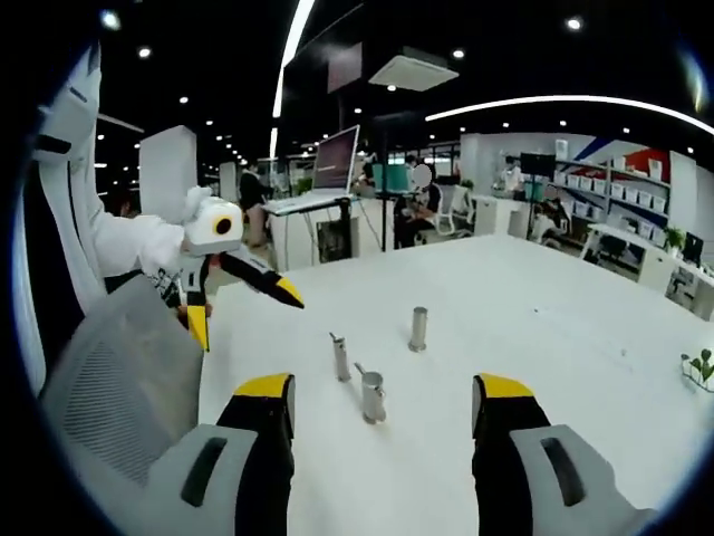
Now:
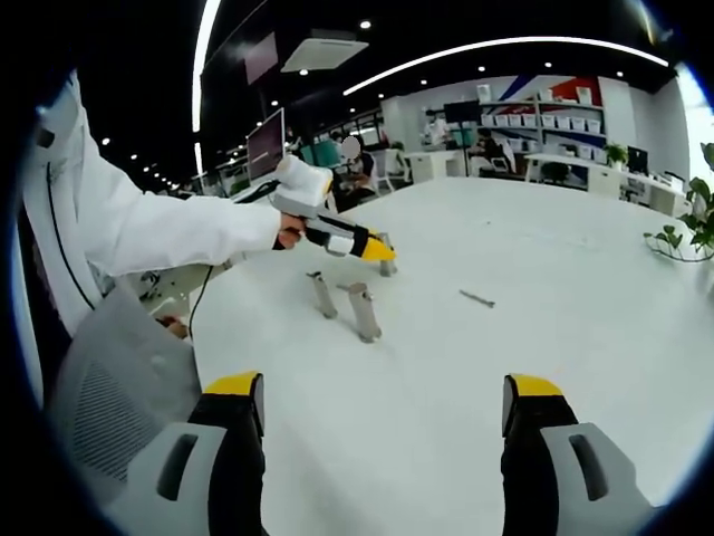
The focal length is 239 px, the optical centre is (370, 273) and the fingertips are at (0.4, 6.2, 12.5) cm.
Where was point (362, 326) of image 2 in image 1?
[367, 408]
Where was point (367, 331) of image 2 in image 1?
[372, 413]
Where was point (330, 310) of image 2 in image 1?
[344, 375]
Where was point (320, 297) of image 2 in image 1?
[338, 362]
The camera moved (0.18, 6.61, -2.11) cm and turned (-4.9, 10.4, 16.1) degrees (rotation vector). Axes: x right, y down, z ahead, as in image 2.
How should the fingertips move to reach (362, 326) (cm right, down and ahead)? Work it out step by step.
In image 1: (367, 408)
Lens distortion: too large to triangulate
Estimated depth ≈ 24.8 cm
Right of the camera = (x - centre x) × depth / focal length = (362 - 370) × 24.8 / 239 = -0.8 cm
Down from the camera = (y - centre y) × depth / focal length = (326 - 273) × 24.8 / 239 = 5.5 cm
From the fingertips = (right, down, depth) - fingertips = (-0.8, 5.5, 24.8) - (0.4, 6.2, 12.5) = (-1.2, -0.7, 12.3) cm
Between the fingers? no
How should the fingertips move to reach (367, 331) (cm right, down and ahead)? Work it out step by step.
In image 1: (372, 413)
Lens distortion: too large to triangulate
Estimated depth ≈ 24.9 cm
Right of the camera = (x - centre x) × depth / focal length = (367 - 370) × 24.9 / 239 = -0.3 cm
Down from the camera = (y - centre y) × depth / focal length = (331 - 273) × 24.9 / 239 = 6.0 cm
From the fingertips = (right, down, depth) - fingertips = (-0.3, 6.0, 24.9) - (0.4, 6.2, 12.5) = (-0.7, -0.2, 12.4) cm
Between the fingers? no
